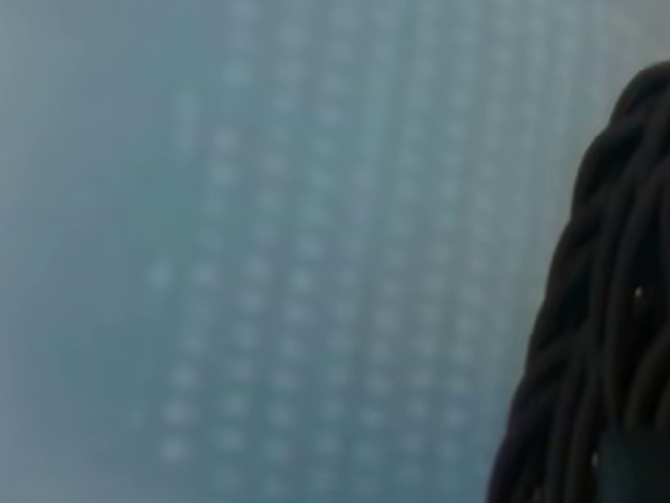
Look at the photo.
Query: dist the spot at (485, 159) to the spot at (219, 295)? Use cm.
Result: roughly 7.4 cm
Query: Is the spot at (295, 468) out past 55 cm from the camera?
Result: no
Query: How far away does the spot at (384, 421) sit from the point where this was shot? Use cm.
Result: roughly 24.7 cm
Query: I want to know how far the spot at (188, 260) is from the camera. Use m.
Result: roughly 0.218 m
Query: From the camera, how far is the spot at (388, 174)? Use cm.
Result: roughly 24.0 cm
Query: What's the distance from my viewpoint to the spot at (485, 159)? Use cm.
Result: roughly 25.3 cm
